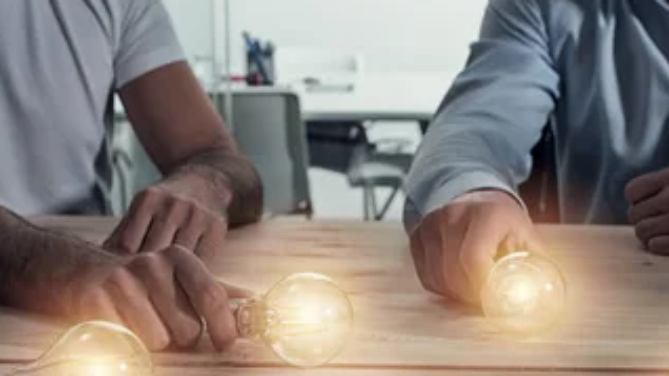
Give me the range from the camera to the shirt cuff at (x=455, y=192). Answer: 1100 mm
